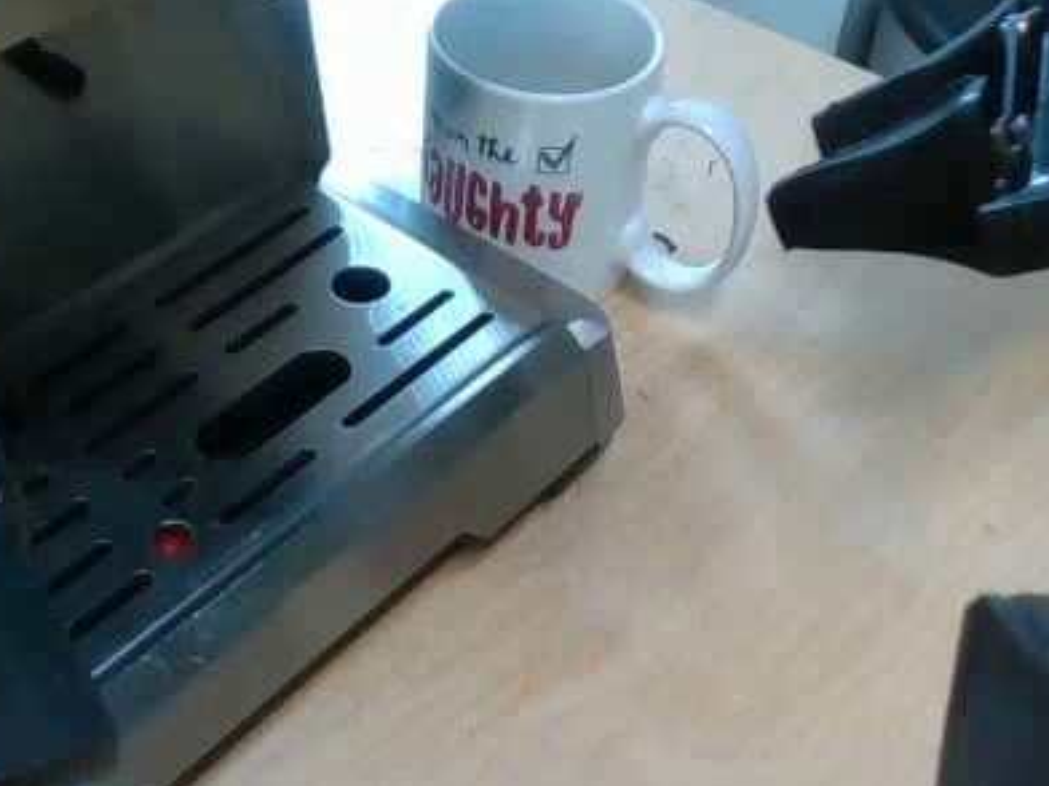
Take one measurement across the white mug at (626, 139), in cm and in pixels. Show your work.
Real span ~ 10.8 cm
Endpoints: (427, 130), (751, 145)
Span in pixels = sqrt((751 - 427)**2 + (145 - 130)**2) = 324 px
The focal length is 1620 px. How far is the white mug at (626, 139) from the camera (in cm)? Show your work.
Distance = focal length * real span / span in pixels = 1620 * 10.8 / 324 = 54.0 cm
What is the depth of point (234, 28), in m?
0.48
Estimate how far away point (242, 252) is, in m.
0.51
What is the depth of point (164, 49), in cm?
46.5
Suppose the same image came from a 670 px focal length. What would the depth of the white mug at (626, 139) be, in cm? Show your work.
Distance = focal length * real span / span in pixels = 670 * 10.8 / 324 = 22.3 cm
